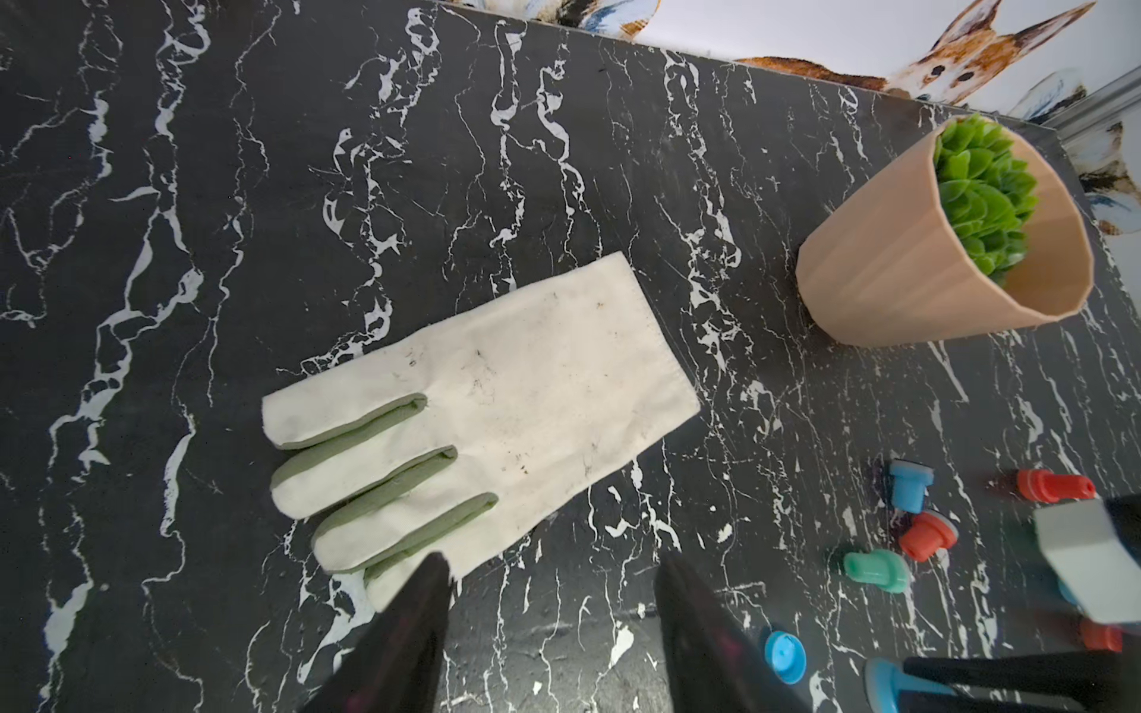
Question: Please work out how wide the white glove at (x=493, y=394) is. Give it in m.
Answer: 0.135 meters

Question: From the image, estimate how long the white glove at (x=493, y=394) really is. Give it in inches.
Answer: 10.0 inches

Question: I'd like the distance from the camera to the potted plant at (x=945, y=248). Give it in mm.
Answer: 235 millimeters

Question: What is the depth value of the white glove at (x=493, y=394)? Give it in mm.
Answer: 254 millimeters

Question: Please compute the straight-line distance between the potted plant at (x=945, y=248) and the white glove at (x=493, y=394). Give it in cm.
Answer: 28.3 centimeters

